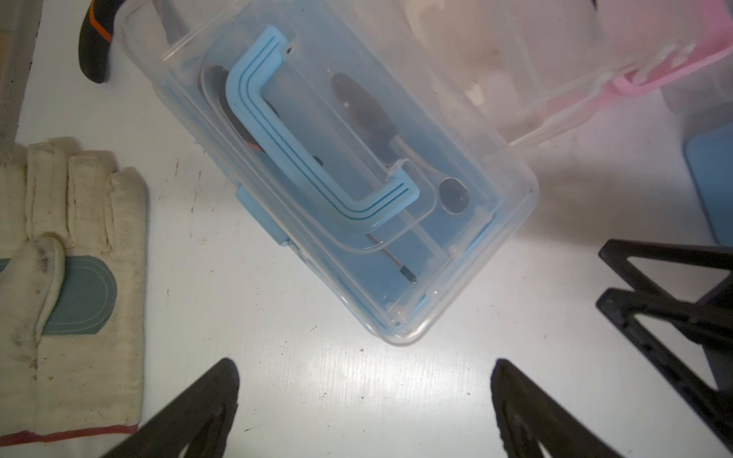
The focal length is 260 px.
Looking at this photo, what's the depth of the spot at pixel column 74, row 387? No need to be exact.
0.24 m
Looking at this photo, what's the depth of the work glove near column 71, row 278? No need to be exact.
0.24 m
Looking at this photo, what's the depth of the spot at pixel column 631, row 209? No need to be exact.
0.31 m
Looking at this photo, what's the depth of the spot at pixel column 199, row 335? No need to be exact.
0.25 m
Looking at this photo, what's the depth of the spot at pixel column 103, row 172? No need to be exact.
0.25 m
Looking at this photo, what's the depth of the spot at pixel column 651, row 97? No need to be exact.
0.33 m
